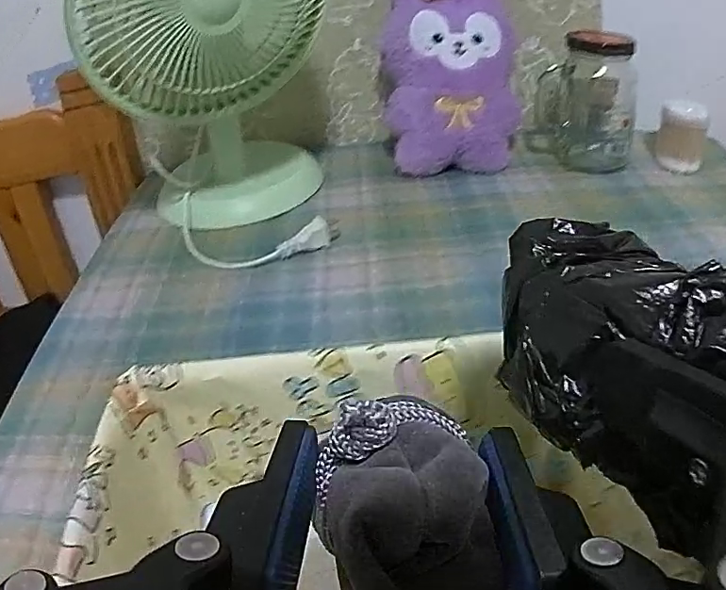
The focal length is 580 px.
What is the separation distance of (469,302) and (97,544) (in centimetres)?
30.1

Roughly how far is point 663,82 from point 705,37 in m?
0.088

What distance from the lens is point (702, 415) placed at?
8.3 centimetres

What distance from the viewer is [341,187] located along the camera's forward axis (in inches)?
22.57

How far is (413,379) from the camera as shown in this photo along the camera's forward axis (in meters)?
0.229

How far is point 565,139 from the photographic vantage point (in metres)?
0.568

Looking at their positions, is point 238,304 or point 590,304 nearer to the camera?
point 590,304

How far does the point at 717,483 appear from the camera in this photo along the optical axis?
0.234ft

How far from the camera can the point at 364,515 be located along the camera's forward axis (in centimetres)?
9.7

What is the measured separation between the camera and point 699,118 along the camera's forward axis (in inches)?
20.68

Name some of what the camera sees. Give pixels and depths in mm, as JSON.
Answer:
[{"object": "yellow-lined storage box", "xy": [159, 433], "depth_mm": 231}, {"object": "table", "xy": [404, 272], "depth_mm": 444}]

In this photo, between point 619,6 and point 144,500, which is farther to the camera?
point 619,6

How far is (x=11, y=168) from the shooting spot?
62.8 cm

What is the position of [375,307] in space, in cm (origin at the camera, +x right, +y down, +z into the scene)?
(0.9, 0.9, 41.2)

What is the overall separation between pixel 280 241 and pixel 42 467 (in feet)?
0.899

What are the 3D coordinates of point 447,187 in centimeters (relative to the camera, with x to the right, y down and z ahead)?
(8.3, -10.6, 56.0)

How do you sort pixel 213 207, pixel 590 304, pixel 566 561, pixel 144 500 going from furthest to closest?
pixel 213 207 > pixel 144 500 > pixel 590 304 > pixel 566 561

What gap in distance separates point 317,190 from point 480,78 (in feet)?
0.646
